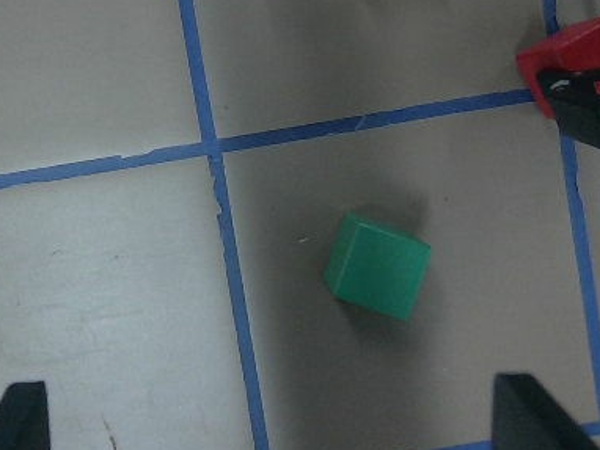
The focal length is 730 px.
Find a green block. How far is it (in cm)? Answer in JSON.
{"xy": [377, 267], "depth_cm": 45.0}
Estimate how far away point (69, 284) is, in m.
0.506
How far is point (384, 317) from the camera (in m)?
0.504
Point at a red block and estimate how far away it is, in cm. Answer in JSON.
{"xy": [589, 44], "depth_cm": 44.4}
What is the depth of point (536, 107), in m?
0.496
